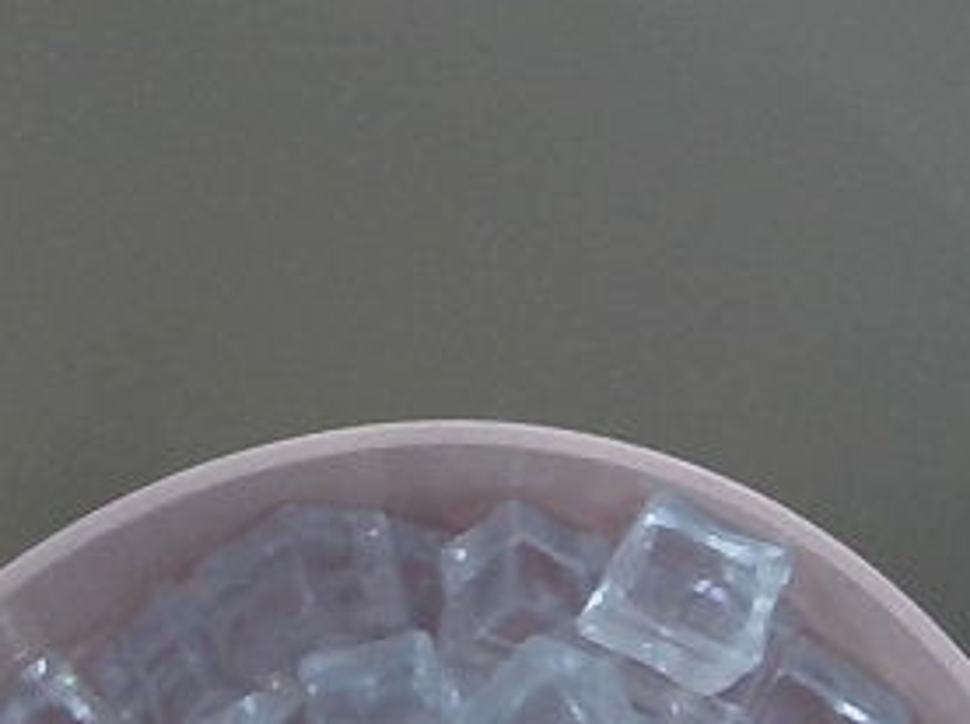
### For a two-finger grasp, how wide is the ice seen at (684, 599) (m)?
Just about 0.025 metres.

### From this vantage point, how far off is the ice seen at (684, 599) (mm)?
Its depth is about 243 millimetres.

